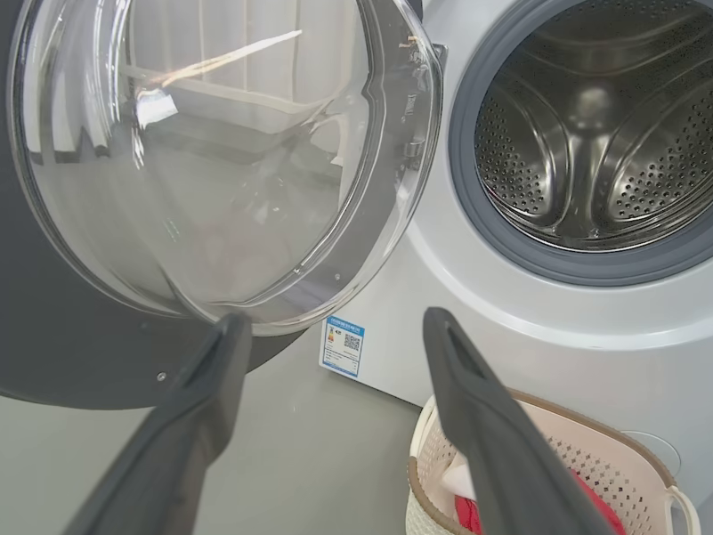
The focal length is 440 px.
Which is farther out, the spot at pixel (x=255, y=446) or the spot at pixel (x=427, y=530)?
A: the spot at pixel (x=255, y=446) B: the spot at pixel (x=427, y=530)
A: the spot at pixel (x=255, y=446)
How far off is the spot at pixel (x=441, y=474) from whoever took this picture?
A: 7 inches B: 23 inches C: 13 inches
B: 23 inches
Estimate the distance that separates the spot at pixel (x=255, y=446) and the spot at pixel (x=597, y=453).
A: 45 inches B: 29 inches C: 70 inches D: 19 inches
D: 19 inches
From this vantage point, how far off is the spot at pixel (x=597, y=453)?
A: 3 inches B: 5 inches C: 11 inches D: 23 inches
D: 23 inches
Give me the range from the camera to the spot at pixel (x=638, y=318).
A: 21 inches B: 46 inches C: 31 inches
A: 21 inches
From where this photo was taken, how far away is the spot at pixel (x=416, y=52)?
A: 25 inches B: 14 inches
B: 14 inches
